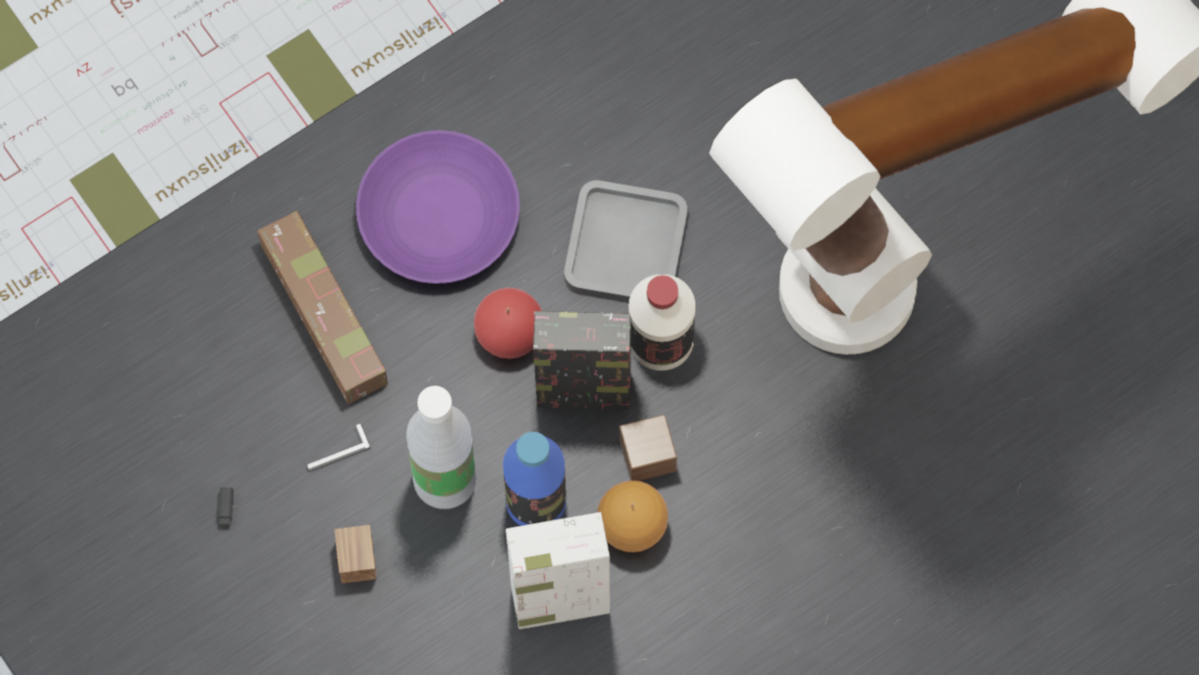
Looking through the camera, the bottle seen at (440, 451) is about three hundred eighty-two centimetres away.
In camera coordinates, the tray seen at (623, 238) has a depth of four hundred five centimetres.
A straight line from the bowl seen at (437, 206) to point (541, 367) would be twenty-six centimetres long.
From the viewpoint of this photo, the block seen at (647, 448) is three hundred ninety-four centimetres away.
Measured from the camera, the bowl seen at (437, 206) is four hundred seven centimetres away.
